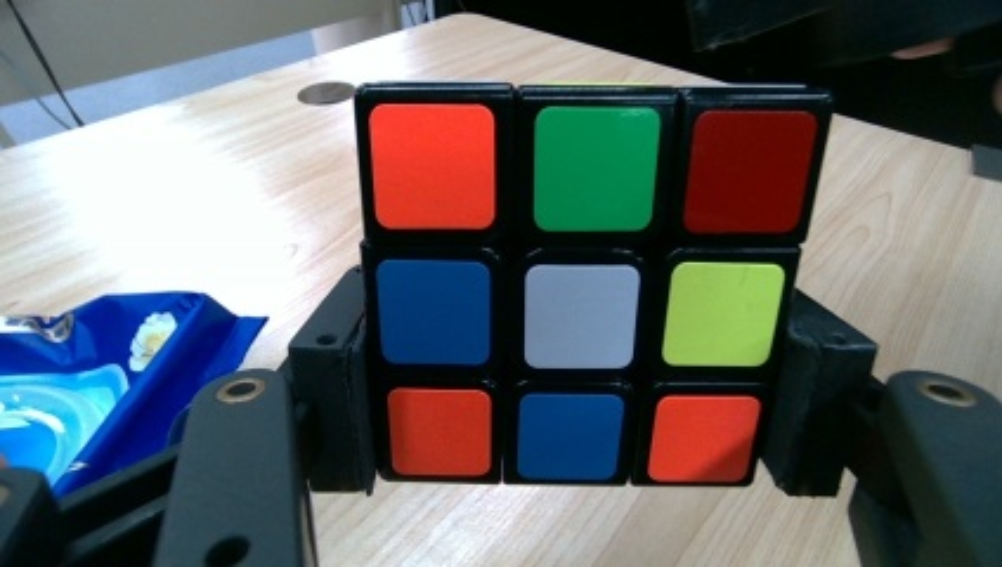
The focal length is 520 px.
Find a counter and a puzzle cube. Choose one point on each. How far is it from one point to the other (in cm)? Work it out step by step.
Counter: at (178, 201), depth ~ 31.1 cm
Puzzle cube: at (584, 284), depth ~ 7.3 cm
Gap across the image ~ 21.5 cm
Depth gap = 31.1 - 7.3 = 23.8 cm
Distance = sqrt(gap across the image**2 + depth gap**2) = sqrt(21.5**2 + 23.8**2) = 32.1 cm
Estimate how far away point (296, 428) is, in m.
0.063
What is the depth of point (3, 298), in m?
0.249
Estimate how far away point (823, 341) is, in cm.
7.0
